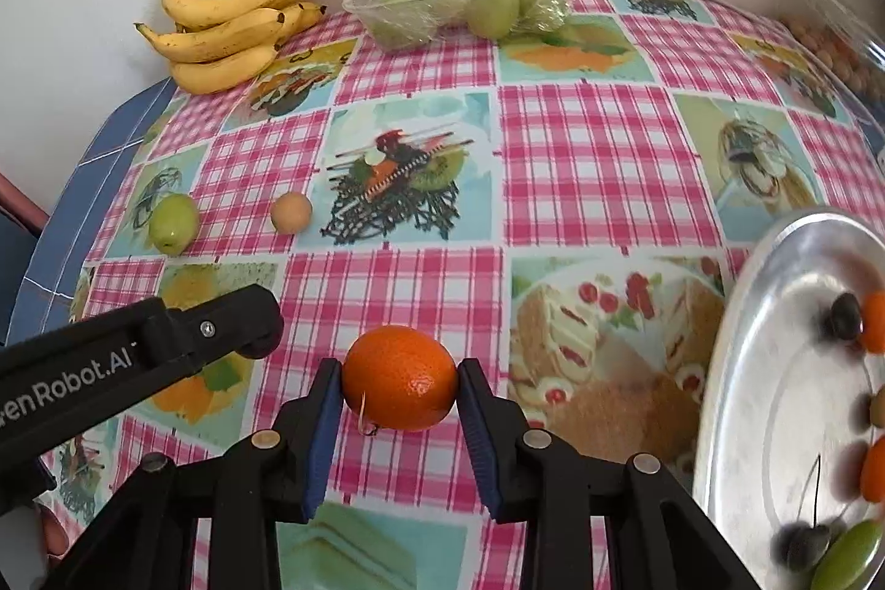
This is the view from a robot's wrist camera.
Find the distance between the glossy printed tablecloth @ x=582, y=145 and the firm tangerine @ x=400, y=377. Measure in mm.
168 millimetres.
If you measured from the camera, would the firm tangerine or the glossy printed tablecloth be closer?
The firm tangerine.
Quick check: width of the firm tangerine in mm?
35 millimetres.
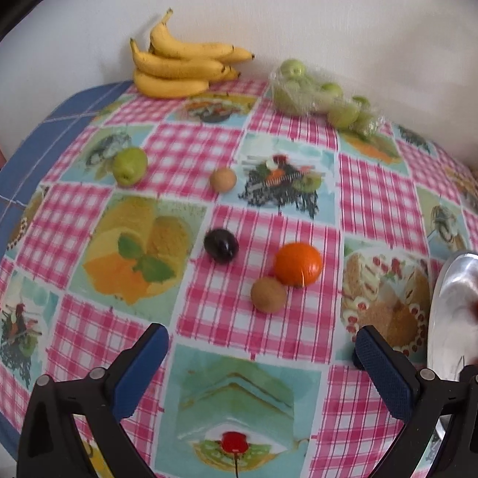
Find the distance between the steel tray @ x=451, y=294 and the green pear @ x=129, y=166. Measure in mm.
373 millimetres.
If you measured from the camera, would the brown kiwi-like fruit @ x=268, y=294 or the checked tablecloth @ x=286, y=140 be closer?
The brown kiwi-like fruit.
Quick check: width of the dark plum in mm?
28 millimetres.
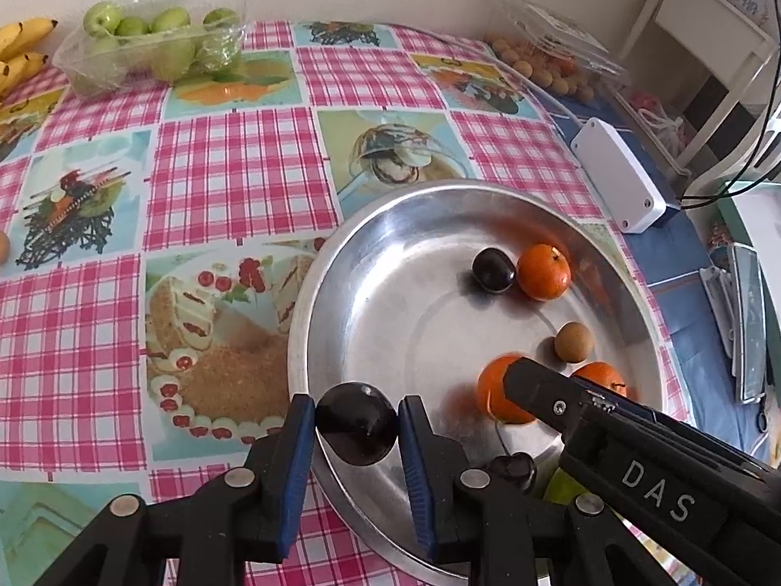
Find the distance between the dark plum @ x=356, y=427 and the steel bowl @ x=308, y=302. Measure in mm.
74 millimetres.
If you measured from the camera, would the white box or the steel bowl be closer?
The steel bowl.
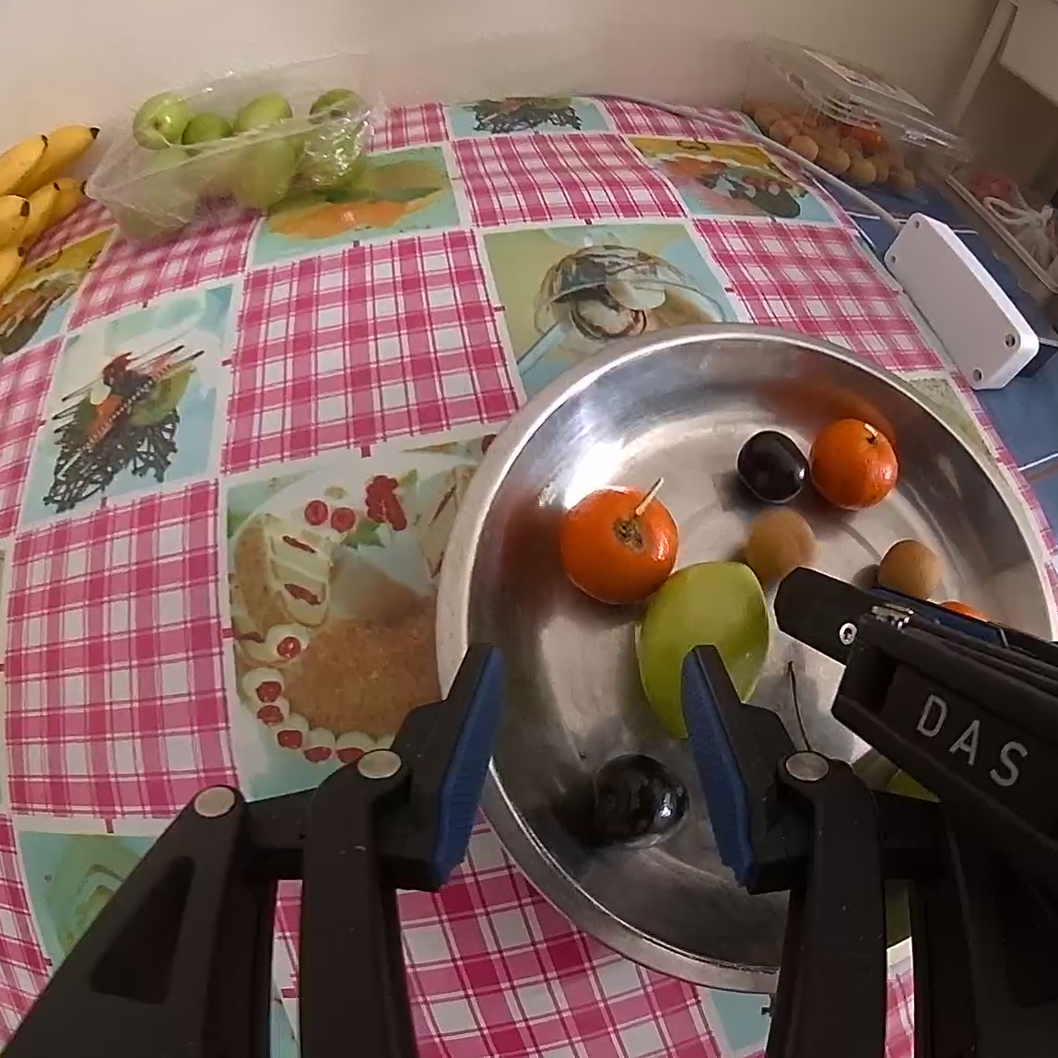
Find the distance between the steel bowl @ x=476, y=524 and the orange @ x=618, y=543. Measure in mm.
41 millimetres.
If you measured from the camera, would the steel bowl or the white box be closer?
The steel bowl.
